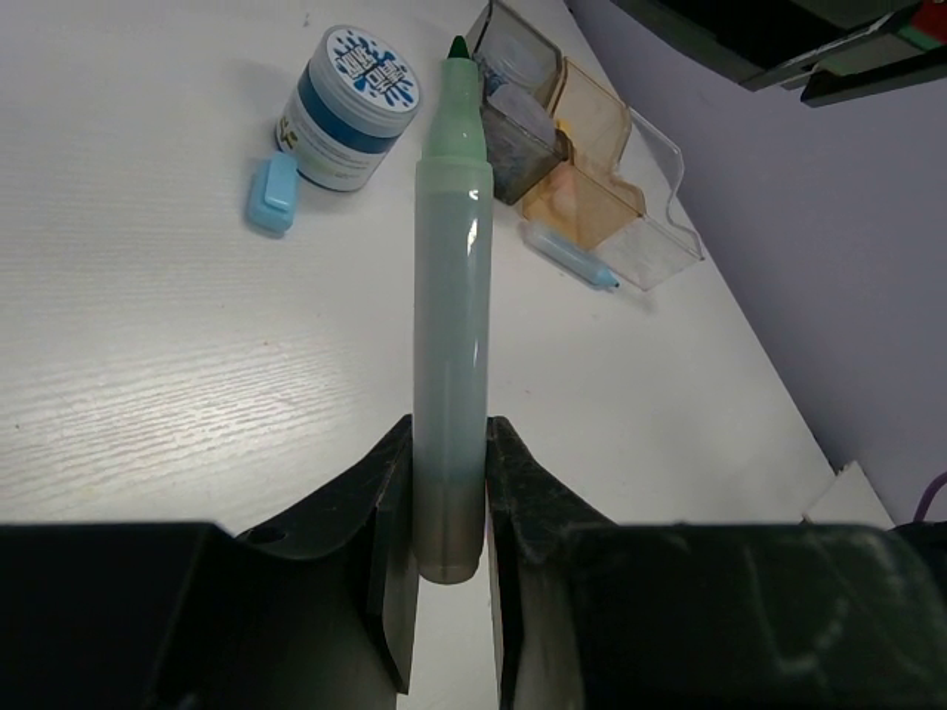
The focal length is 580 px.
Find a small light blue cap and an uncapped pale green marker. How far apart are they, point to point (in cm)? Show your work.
Small light blue cap: at (273, 194), depth ≈ 30.5 cm
Uncapped pale green marker: at (453, 295), depth ≈ 10.3 cm
Gap in the image plane ≈ 13.0 cm
Depth gap = 30.5 − 10.3 = 20.2 cm
Distance = √(gap in the image plane² + depth gap²) = √(13.0² + 20.2²) = 24.0 cm
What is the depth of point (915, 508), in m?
0.643
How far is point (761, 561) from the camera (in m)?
0.033
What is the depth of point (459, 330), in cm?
10.4
